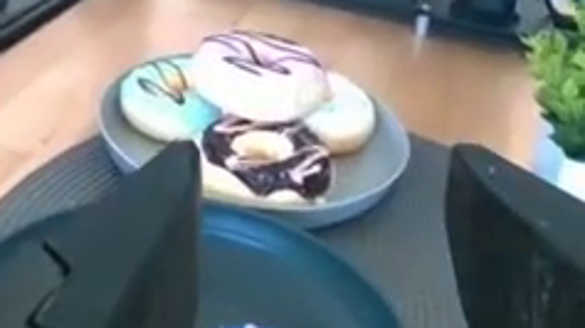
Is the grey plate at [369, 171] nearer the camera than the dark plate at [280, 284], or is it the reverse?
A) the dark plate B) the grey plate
A
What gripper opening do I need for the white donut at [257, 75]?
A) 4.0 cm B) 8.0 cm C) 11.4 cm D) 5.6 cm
B
